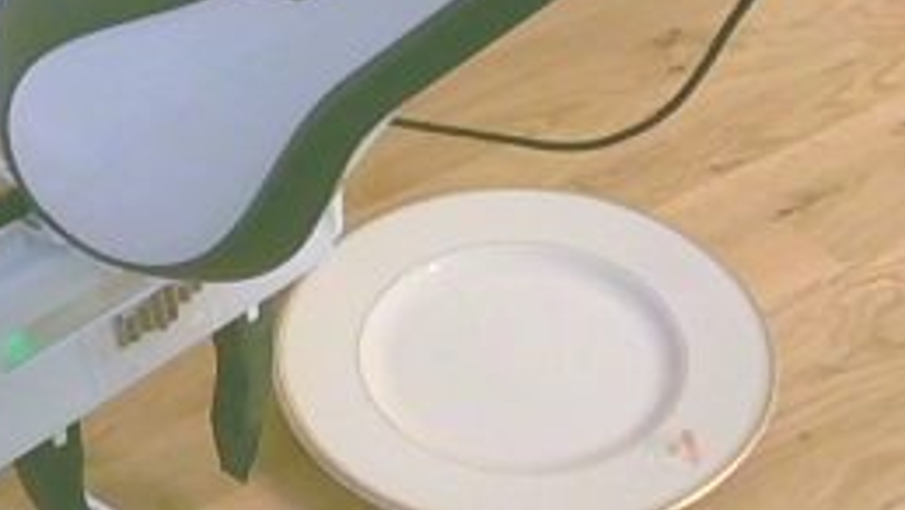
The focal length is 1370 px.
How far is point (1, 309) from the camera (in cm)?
46.9
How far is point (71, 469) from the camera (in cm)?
53.3
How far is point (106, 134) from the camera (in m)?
0.327
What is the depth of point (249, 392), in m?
0.600
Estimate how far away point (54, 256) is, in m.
0.480
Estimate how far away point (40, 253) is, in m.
0.479
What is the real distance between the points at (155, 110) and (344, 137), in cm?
4.5
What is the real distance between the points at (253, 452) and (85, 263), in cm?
16.4
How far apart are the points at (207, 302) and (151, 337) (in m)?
0.028
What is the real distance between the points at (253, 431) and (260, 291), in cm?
7.9
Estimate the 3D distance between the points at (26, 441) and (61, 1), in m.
0.228
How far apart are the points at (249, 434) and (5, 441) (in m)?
0.142
